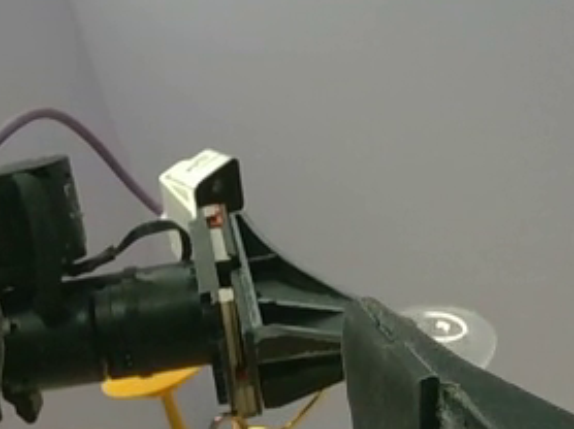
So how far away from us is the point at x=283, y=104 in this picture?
The camera is 34.4 inches from the point at x=283, y=104.

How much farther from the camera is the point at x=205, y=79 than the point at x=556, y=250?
It's 6.6 inches deeper.

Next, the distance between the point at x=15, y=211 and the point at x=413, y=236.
roughly 20.7 inches

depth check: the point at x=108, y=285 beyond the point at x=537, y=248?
no

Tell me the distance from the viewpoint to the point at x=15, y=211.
The camera is 15.0 inches from the point at x=15, y=211.

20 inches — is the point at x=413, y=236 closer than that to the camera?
no

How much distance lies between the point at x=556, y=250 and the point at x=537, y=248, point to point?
That's roughly 0.7 inches.

